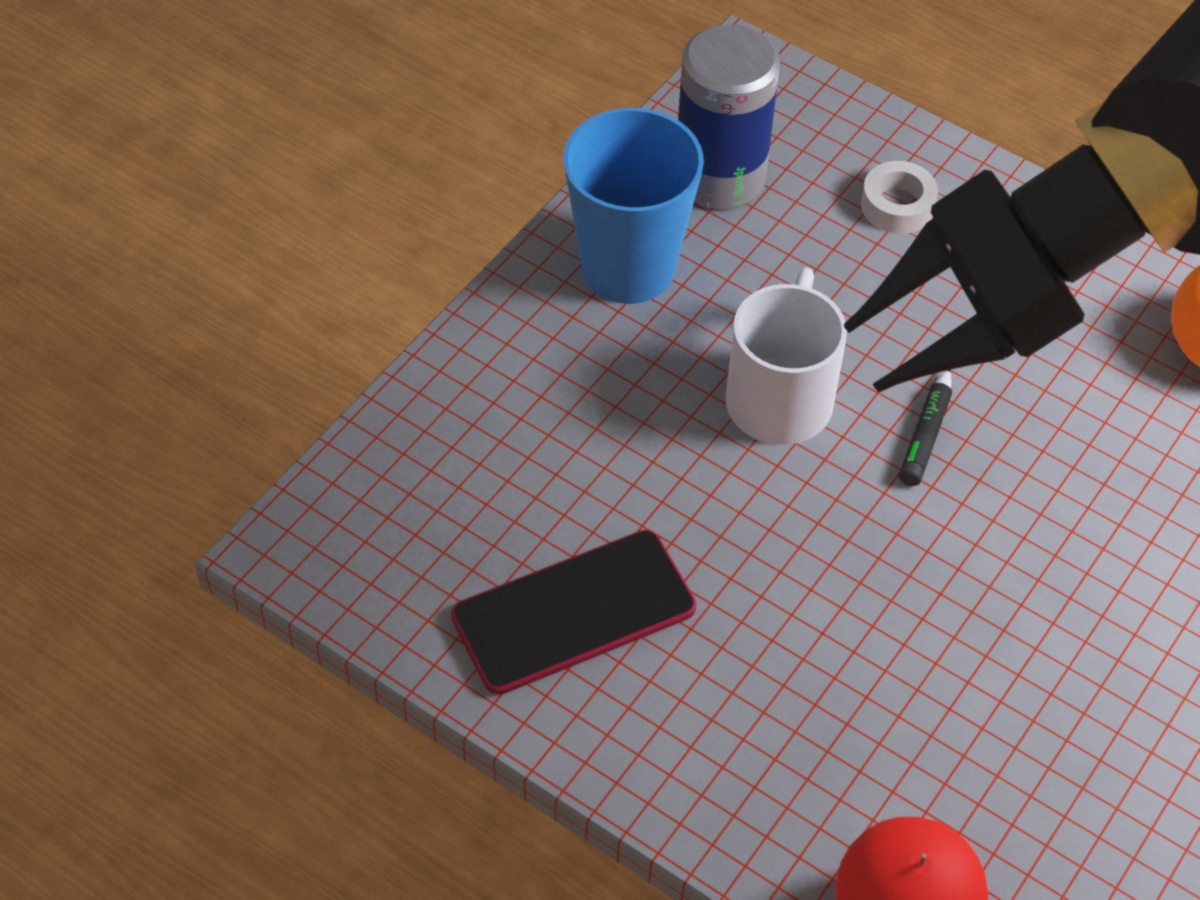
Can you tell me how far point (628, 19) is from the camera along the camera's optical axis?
267.6cm

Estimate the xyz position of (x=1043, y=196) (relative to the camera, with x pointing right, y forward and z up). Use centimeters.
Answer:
(21.9, 103.9, 12.5)

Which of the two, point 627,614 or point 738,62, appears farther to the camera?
point 738,62

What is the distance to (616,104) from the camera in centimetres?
258.9

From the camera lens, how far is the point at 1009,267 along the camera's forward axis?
3.414 feet

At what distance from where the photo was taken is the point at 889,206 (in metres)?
1.48

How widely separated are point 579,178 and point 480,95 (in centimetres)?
121.7

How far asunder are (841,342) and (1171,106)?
373 millimetres

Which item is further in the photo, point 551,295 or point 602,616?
point 551,295

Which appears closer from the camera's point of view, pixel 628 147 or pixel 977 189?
pixel 977 189

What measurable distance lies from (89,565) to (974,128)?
1.18 meters

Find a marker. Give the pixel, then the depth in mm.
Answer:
(926, 431), 1368 mm

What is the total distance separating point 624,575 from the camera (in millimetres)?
1308

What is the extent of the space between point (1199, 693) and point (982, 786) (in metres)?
0.15

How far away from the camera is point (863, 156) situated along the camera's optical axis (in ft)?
5.01

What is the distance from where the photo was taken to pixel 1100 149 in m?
1.02

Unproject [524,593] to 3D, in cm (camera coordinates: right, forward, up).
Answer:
(-4.7, 129.9, -8.9)

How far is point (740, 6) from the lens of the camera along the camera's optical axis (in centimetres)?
269.4
